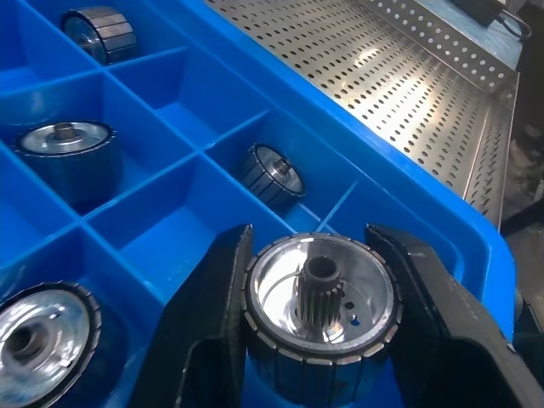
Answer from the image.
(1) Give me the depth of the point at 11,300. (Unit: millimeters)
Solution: It's roughly 95mm from the lens.
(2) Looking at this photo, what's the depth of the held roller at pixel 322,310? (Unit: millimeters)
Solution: About 73mm.
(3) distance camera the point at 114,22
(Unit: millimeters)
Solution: Looks like 169mm.
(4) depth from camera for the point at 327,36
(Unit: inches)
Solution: Looks like 14.7in.
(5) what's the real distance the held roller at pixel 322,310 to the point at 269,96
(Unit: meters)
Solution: My estimate is 0.127m.
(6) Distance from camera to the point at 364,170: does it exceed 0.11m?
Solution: Yes
